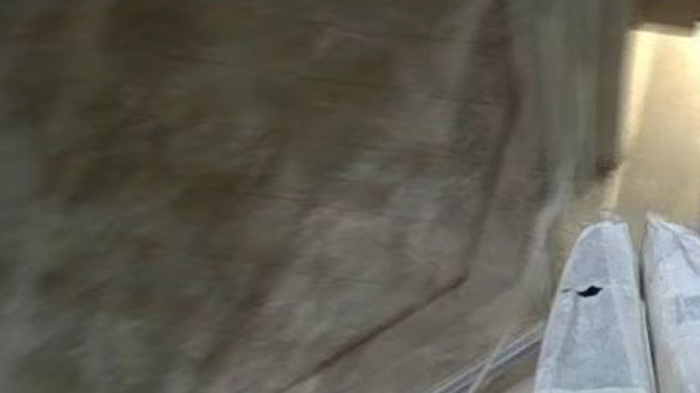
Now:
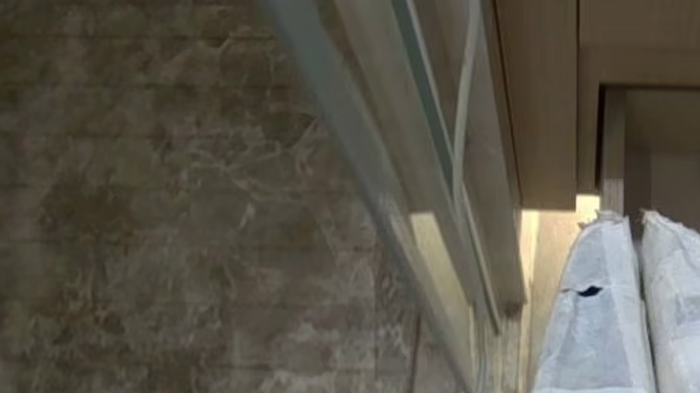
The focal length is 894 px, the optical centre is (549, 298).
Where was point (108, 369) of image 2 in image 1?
[140, 182]
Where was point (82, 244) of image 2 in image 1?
[140, 55]
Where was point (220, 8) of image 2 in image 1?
out of view
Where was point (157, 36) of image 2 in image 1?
out of view
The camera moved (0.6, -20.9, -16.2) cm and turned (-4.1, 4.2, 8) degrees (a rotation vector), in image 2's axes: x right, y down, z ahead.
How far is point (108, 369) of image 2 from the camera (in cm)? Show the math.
Match in image 1: (140, 182)
Lens distortion: small
With the camera's turn undone = (140, 182) rotated by (4.1, -4.2, -8) degrees = (36, 177)
Disparity in y = 177 - 369 = -192 px
Pixels from centre = 177 - 298 = -121 px
Depth = (focal length * move down - pixels from centre * move ahead) / disparity = (894 * (-20.9) - (-121) * (-16.2)) / (-192) = (-18684.6 - 1960.2) / (-192) = -20644.8 / (-192) = 107.5 cm
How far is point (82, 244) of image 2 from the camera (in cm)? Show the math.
Match in image 1: (140, 55)
Lens distortion: small
With the camera's turn undone = (140, 55) rotated by (4.1, -4.2, -8) degrees = (12, 42)
Disparity in y = 42 - 244 = -202 px
Pixels from centre = 42 - 298 = -256 px
Depth = (focal length * move down - pixels from centre * move ahead) / disparity = (894 * (-20.9) - (-256) * (-16.2)) / (-202) = (-18684.6 - 4147.2) / (-202) = -22831.8 / (-202) = 113.0 cm
